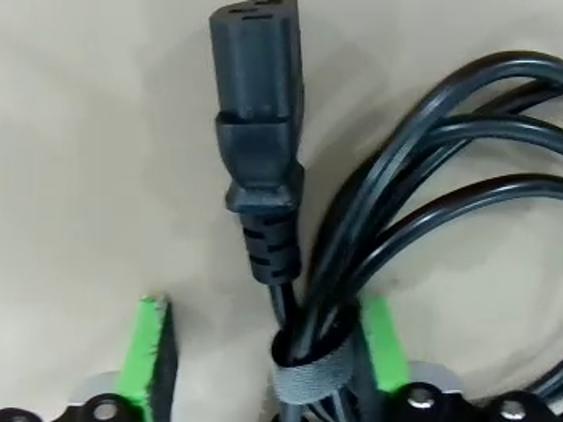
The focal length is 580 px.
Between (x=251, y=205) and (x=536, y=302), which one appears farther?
(x=536, y=302)

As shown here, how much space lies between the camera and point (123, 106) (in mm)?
126

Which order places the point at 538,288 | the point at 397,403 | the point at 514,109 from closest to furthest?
the point at 397,403 < the point at 514,109 < the point at 538,288

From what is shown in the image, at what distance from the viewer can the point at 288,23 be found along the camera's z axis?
0.334ft

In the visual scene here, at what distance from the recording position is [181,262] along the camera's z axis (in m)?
0.145

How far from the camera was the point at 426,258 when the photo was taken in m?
0.153

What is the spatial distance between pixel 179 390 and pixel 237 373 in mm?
18

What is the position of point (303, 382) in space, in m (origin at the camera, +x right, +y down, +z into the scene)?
(0.005, 0.042, 0.139)

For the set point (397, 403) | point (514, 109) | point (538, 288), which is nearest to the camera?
point (397, 403)

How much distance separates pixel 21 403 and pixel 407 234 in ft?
0.412

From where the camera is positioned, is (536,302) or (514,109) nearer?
(514,109)

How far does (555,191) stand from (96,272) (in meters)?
0.119

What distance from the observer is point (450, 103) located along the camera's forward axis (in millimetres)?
118

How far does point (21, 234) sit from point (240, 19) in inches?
3.15

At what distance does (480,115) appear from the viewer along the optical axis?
12.5 centimetres

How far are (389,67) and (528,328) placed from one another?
0.322ft

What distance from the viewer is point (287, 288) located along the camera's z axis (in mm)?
138

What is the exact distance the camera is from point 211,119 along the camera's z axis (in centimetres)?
12.9

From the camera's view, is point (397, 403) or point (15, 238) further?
point (15, 238)

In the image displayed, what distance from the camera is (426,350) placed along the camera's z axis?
169 mm

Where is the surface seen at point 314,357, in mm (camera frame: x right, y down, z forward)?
(8, 35, 137)

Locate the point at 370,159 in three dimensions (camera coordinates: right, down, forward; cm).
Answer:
(1.9, -1.1, 12.5)
